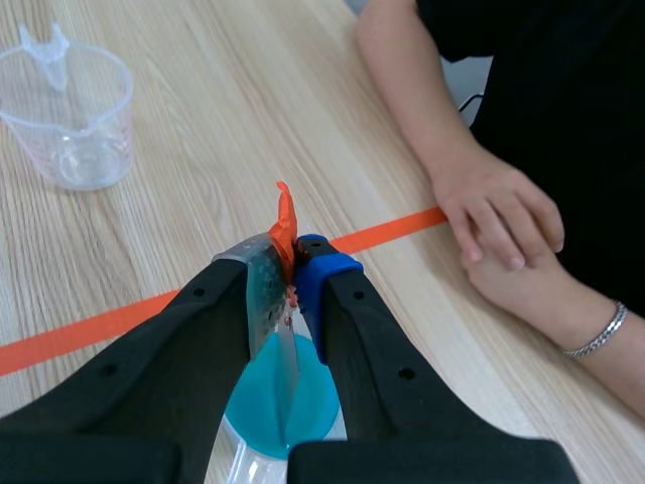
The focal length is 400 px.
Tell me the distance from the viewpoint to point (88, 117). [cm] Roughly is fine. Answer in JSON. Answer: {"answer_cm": 37}
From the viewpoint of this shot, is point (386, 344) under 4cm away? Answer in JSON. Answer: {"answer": false}
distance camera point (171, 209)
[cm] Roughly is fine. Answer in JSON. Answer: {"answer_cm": 34}
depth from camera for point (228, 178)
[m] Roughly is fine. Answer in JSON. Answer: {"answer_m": 0.38}
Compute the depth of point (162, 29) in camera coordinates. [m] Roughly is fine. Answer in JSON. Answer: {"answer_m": 0.46}
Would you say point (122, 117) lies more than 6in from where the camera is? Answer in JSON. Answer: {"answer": true}
